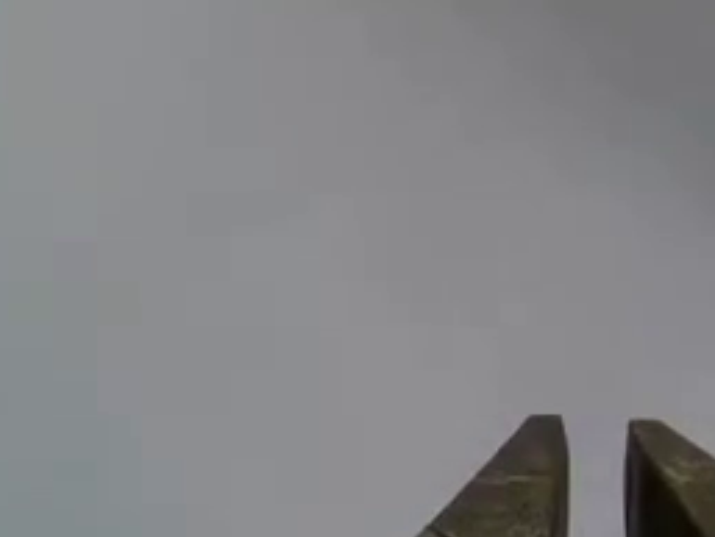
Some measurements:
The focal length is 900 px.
Q1. How much distance separates the camera from the surface at [4, 493]? Tell me briefly.
A1. About 19.9 centimeters.

Q2. How much distance separates the camera from the surface at [329, 18]? Tell me briefly.
A2. About 27.1 centimeters.

Q3. How much distance separates the camera from the surface at [274, 524]? Tell me briefly.
A3. About 20.6 centimeters.

Q4. How much distance separates the camera from the surface at [182, 304]? Tell me briefly.
A4. About 22.5 centimeters.

Q5. How much distance separates the camera from the surface at [452, 310]? Tell me briefly.
A5. About 23.8 centimeters.

Q6. How much distance separates the camera from the surface at [9, 254]? Tell me briefly.
A6. About 22.2 centimeters.

